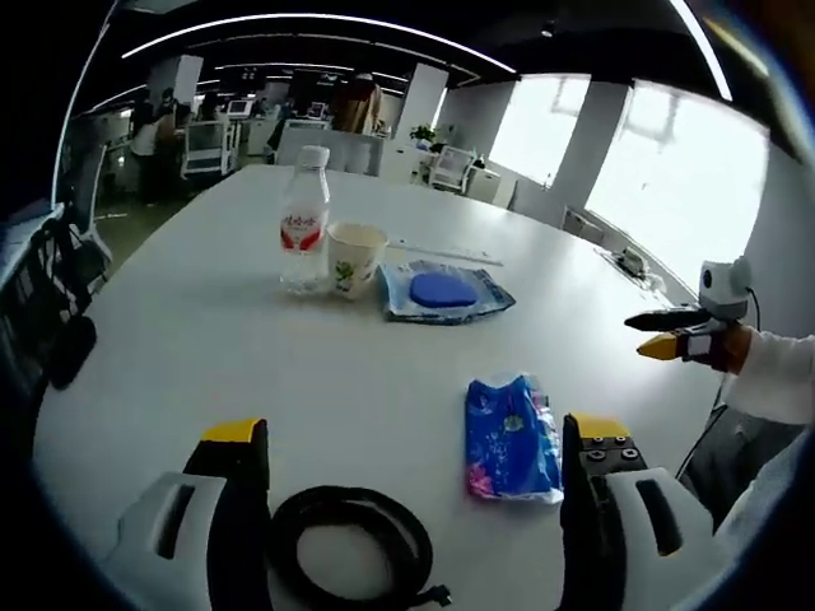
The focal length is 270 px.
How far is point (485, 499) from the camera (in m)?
0.175
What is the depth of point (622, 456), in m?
0.064
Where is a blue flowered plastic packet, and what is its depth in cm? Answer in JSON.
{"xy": [513, 439], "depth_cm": 21.8}
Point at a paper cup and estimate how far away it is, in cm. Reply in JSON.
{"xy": [358, 247], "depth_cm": 28.7}
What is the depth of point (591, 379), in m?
0.339
